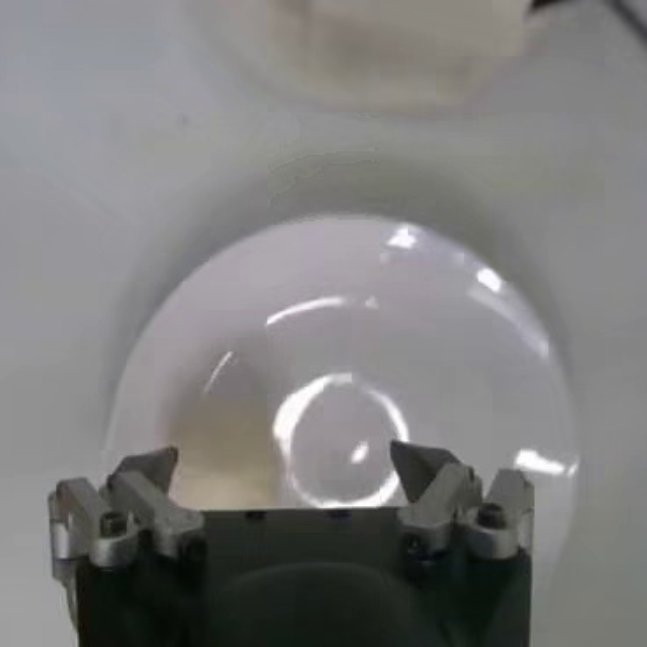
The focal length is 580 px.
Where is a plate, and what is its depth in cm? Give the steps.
Position in the image: (343, 340)
Edge pixels: (146, 328), (573, 429)
Apparent size = √((573 − 146)² + (429 − 328)²) = 439 px
Physical size ≈ 29.7 cm
Depth = focal length × physical size / apparent size = 580 × 29.7 / 439 = 39.2 cm
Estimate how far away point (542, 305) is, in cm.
41.9
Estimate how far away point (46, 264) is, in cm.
39.1
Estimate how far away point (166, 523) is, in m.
0.154
